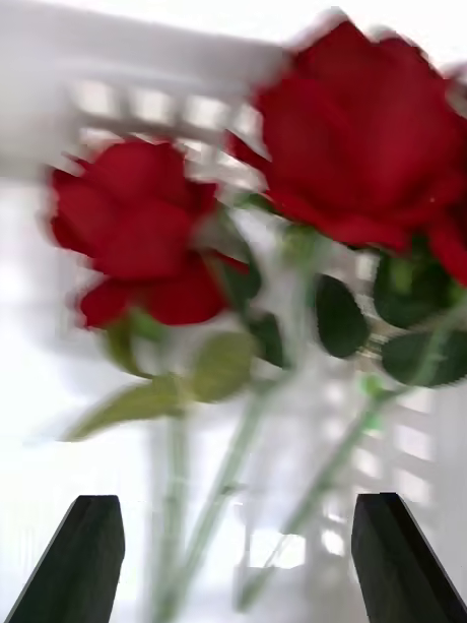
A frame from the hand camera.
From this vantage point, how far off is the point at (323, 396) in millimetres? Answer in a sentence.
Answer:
The point at (323, 396) has a depth from the camera of 271mm.
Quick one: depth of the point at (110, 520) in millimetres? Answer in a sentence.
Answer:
From where the picture was taken, the point at (110, 520) is about 95mm away.
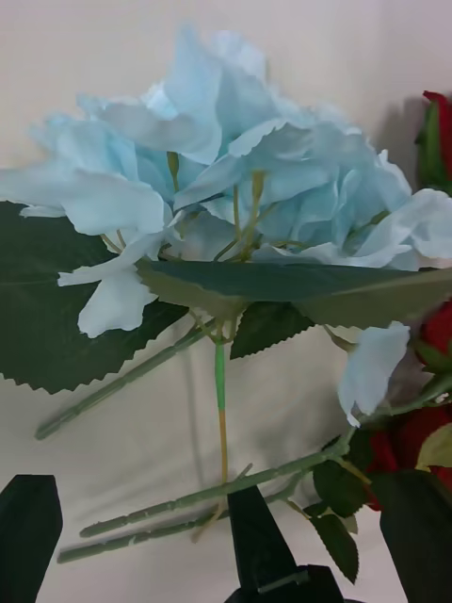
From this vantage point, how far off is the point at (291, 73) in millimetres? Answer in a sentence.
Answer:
The point at (291, 73) has a depth from the camera of 166mm.
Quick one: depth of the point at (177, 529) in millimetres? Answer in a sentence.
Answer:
From where the picture was taken, the point at (177, 529) is about 268mm away.
